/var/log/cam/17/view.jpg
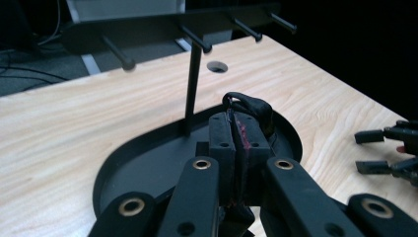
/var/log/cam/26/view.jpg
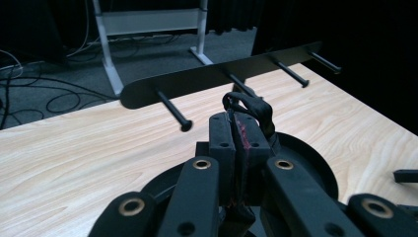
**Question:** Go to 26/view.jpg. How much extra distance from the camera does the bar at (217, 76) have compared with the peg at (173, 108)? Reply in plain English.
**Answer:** Depth-wise, the bar at (217, 76) exceeds the peg at (173, 108) by 40 mm.

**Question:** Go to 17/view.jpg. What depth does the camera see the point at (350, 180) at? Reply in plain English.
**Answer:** The point at (350, 180) lies at roughly 325 mm from the camera.

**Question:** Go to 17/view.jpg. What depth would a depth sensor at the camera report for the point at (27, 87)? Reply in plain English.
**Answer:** The distance between the lens and the point at (27, 87) is 1240 mm.

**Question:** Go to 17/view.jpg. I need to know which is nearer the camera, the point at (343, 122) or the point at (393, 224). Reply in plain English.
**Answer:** Between the point at (343, 122) and the point at (393, 224), the one closer to the camera is the point at (393, 224).

